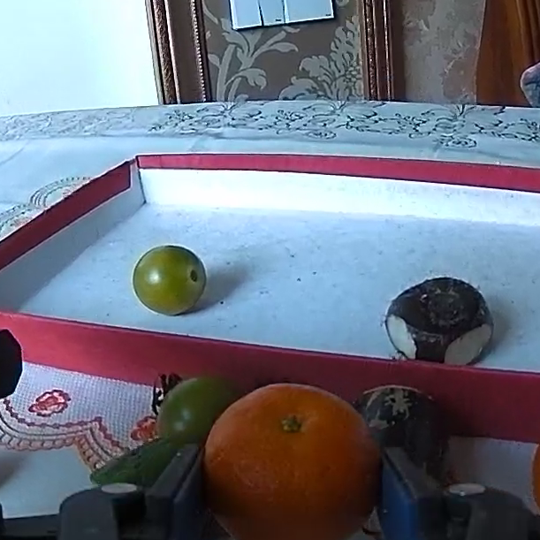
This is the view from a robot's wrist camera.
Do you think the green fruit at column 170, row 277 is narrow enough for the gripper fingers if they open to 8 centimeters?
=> yep
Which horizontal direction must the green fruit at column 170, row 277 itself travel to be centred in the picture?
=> right
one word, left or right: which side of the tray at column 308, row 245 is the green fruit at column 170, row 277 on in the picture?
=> left
